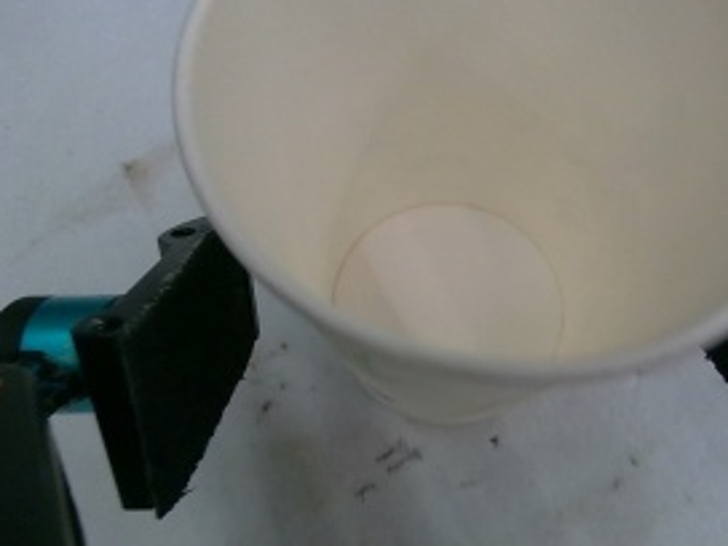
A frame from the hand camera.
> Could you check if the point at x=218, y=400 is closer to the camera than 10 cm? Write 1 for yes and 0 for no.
1
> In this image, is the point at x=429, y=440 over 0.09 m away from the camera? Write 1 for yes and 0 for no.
1
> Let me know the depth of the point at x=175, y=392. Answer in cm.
From the viewpoint of this photo, the point at x=175, y=392 is 8 cm away.
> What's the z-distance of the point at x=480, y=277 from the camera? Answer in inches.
From the viewpoint of this photo, the point at x=480, y=277 is 5 in away.
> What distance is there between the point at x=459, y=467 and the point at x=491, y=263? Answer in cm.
Between the point at x=459, y=467 and the point at x=491, y=263, the distance is 5 cm.
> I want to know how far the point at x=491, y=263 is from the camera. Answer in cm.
In camera coordinates, the point at x=491, y=263 has a depth of 14 cm.
